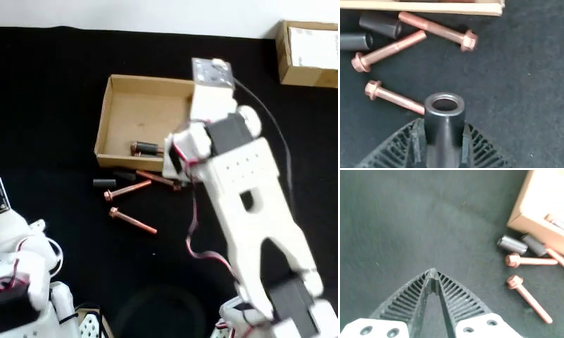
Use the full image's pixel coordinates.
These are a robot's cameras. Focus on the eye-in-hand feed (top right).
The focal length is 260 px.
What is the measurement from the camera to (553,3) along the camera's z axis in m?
0.234

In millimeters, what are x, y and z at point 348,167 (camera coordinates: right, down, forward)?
(-117, 95, 300)

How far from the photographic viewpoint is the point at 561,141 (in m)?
0.252

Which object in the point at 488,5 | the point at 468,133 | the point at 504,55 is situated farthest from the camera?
the point at 504,55

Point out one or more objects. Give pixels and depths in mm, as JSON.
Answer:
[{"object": "upright black sleeve", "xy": [443, 136], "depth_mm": 124}, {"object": "cardboard box", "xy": [409, 7], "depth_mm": 209}]

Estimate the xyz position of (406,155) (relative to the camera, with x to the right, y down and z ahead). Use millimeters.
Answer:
(-18, 29, 105)

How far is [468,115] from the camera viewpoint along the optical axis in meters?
0.265

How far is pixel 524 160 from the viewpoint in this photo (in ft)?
0.858

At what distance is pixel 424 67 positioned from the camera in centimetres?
26.4

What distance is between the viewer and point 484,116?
0.858 ft

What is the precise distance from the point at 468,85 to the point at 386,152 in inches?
6.36

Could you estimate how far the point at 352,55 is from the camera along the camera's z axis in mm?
276

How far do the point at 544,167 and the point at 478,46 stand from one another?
136mm

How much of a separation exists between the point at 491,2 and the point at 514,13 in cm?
2.4

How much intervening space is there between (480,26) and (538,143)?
0.126 meters

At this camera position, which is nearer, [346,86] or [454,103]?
[454,103]

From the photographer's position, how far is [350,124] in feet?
0.955

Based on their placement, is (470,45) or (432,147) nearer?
(432,147)
